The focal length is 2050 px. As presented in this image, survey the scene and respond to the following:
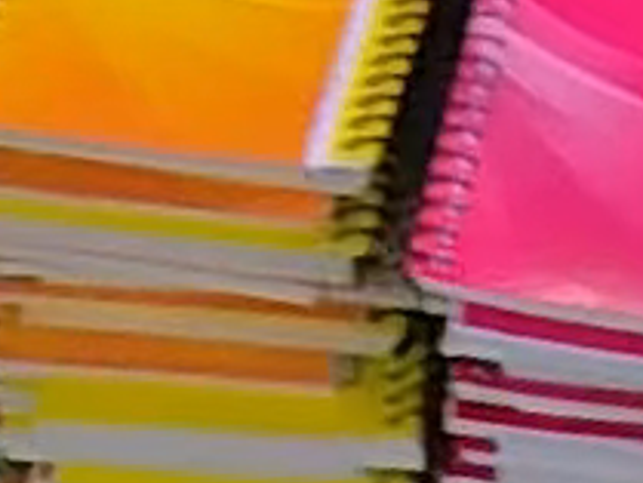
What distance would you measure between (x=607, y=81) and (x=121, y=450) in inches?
5.45

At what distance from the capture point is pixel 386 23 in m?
0.417

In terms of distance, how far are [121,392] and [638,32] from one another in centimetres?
13.4

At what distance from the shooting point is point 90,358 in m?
0.439

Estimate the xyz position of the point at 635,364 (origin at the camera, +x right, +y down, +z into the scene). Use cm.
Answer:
(5.7, 2.2, 37.3)

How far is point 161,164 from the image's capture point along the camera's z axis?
397 mm

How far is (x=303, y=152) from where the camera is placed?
1.278 ft

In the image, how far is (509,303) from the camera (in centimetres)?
36.7

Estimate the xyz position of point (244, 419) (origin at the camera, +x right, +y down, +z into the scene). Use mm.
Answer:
(-16, 38, 437)

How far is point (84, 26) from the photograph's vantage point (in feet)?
1.361

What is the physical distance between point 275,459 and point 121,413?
3.5 cm

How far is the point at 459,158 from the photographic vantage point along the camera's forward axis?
382 mm

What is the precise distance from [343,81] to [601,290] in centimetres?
7.0

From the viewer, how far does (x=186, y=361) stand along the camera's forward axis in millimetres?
434

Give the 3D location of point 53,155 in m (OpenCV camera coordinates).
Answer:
(-0.052, -0.017, 0.400)

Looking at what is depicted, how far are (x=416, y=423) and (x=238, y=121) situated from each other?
0.249ft

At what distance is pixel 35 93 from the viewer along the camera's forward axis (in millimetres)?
404

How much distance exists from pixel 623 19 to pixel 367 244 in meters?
0.069
